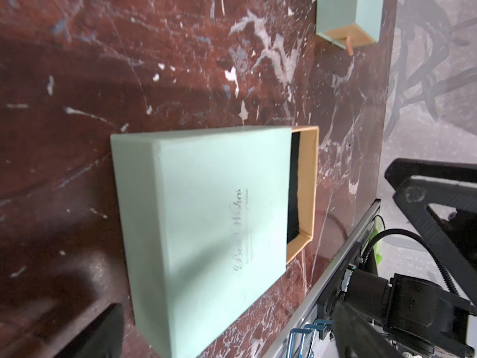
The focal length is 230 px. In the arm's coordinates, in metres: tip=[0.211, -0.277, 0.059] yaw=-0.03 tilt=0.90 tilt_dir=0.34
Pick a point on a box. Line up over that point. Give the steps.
Box: at (202, 184)
Spot straight below the gripper: (206, 301)
Offset right in the picture ~ -0.001 m
Offset up in the picture ~ 0.050 m
Picture right, in the arm's axes = (cos(yaw), sin(yaw)) = (cos(-0.03), sin(-0.03)) = (1.000, -0.030)
Picture up, in the arm's axes = (-sin(yaw), cos(yaw)) = (0.030, 1.000)
Move = offset right * picture right + offset up * picture up = -0.001 * (1.000, -0.030) + 0.050 * (0.030, 1.000) = (0.001, 0.050) m
New position = tip + move = (0.211, -0.277) + (0.001, 0.050) = (0.212, -0.227) m
Distance to move = sqrt(0.001**2 + 0.050**2) = 0.050 m
Lined up before moving (within 0.02 m)? 0.050 >= 0.02, so no
